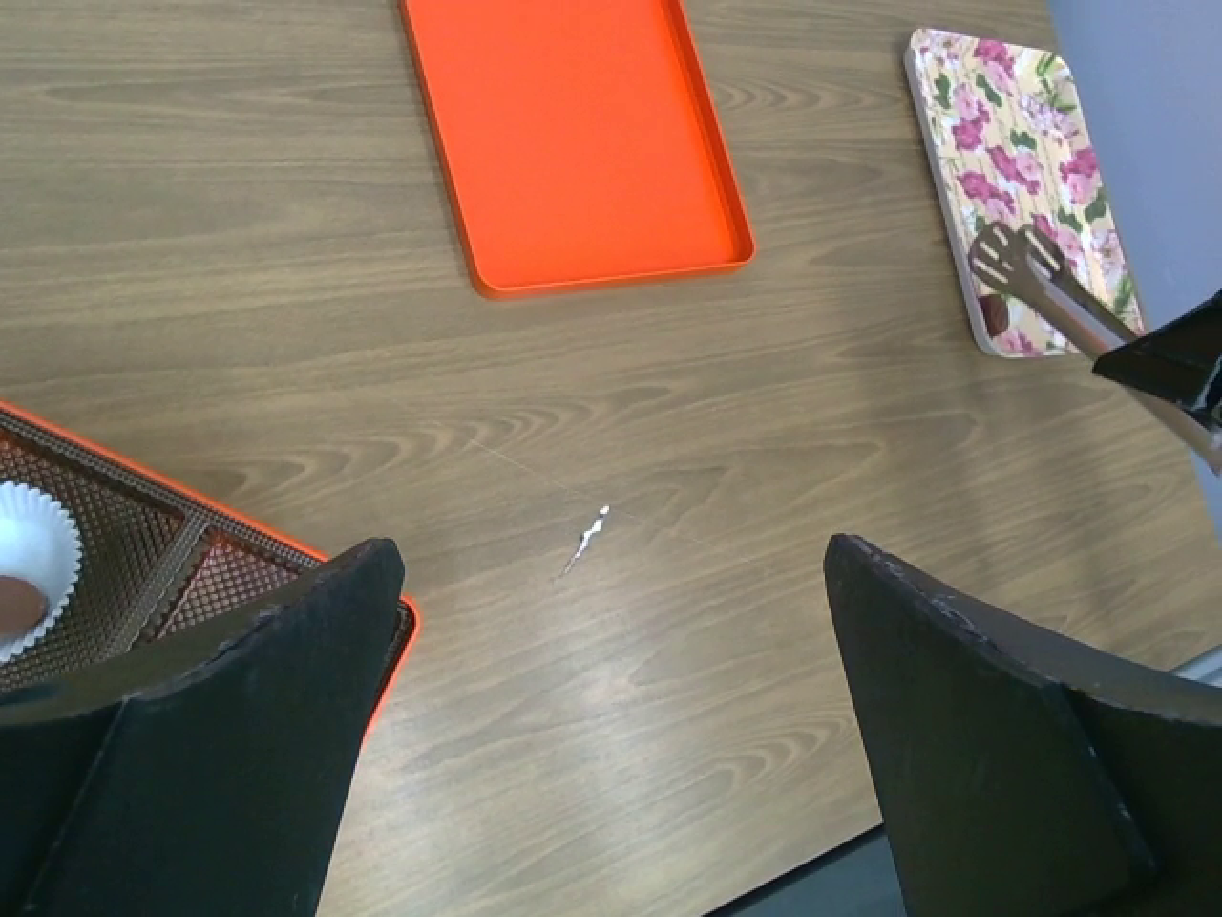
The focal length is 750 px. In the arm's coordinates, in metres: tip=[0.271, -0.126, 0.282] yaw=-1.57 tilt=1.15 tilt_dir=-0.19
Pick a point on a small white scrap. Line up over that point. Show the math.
Small white scrap: pixel (587, 535)
Where the gripper would land: (413, 608)
Error right in the picture ≈ 0.098 m
Error up in the picture ≈ 0.044 m
Picture right, in the arm's axes = (cos(yaw), sin(yaw)) = (cos(-1.57), sin(-1.57)) = (0.001, -1.000)
Picture up, in the arm's axes = (-sin(yaw), cos(yaw)) = (1.000, 0.001)
Move = error right × picture right + error up × picture up = 0.098 × (0.001, -1.000) + 0.044 × (1.000, 0.001) = (0.044, -0.098) m
Goal = tip + move = (0.271, -0.126) + (0.044, -0.098) = (0.315, -0.224) m
Length of the move = √(0.044² + (-0.098)²) = 0.107 m
Lined up before moving (within 0.02 m)? 0.107 ≥ 0.02, so no
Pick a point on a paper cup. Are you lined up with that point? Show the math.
Paper cup: pixel (41, 539)
Where the gripper would land: (413, 608)
Error right in the picture ≈ -0.161 m
Error up in the picture ≈ 0.025 m
Picture right, in the arm's axes = (cos(yaw), sin(yaw)) = (cos(-1.57), sin(-1.57)) = (0.001, -1.000)
Picture up, in the arm's axes = (-sin(yaw), cos(yaw)) = (1.000, 0.001)
Move = error right × picture right + error up × picture up = -0.161 × (0.001, -1.000) + 0.025 × (1.000, 0.001) = (0.025, 0.161) m
Goal = tip + move = (0.271, -0.126) + (0.025, 0.161) = (0.296, 0.035) m
Length of the move = √(0.025² + 0.161²) = 0.163 m
Lined up (within 0.02 m)? 0.163 ≥ 0.02, so no
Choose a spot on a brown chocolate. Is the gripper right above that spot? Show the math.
Brown chocolate: pixel (23, 606)
Where the gripper would land: (413, 608)
Error right in the picture ≈ -0.163 m
Error up in the picture ≈ -0.003 m
Picture right, in the arm's axes = (cos(yaw), sin(yaw)) = (cos(-1.57), sin(-1.57)) = (0.001, -1.000)
Picture up, in the arm's axes = (-sin(yaw), cos(yaw)) = (1.000, 0.001)
Move = error right × picture right + error up × picture up = -0.163 × (0.001, -1.000) + (-0.003) × (1.000, 0.001) = (-0.003, 0.163) m
Goal = tip + move = (0.271, -0.126) + (-0.003, 0.163) = (0.268, 0.037) m
Length of the move = √((-0.003)² + 0.163²) = 0.163 m
Lined up (within 0.02 m)? 0.163 ≥ 0.02, so no
